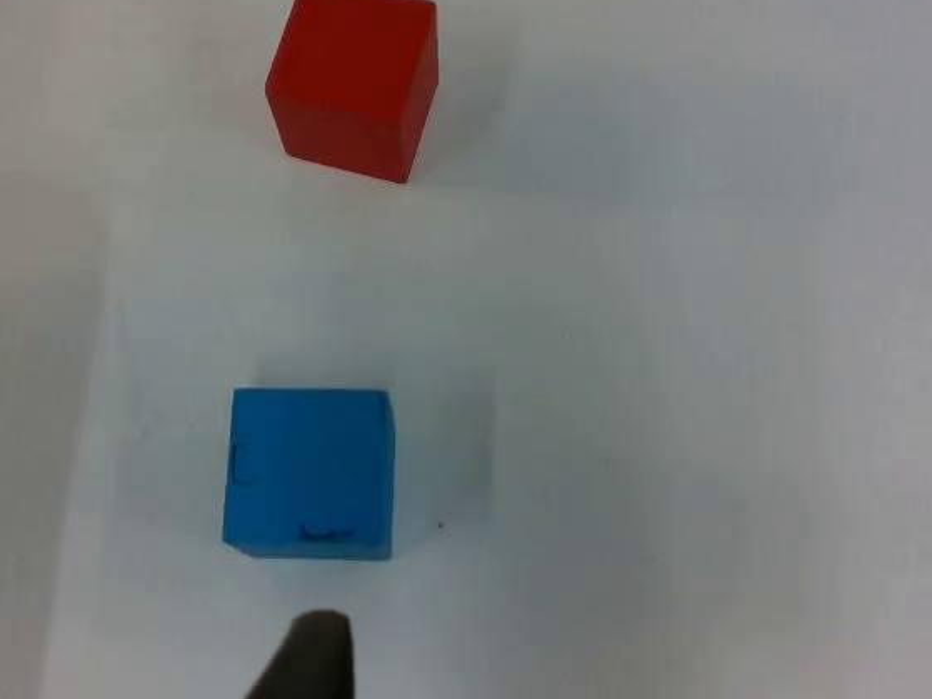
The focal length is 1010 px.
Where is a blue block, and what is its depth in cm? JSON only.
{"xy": [310, 452], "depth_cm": 31.2}
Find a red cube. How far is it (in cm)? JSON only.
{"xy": [352, 82], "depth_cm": 34.9}
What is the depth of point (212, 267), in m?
0.39
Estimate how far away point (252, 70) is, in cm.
40.7
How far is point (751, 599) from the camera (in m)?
0.34
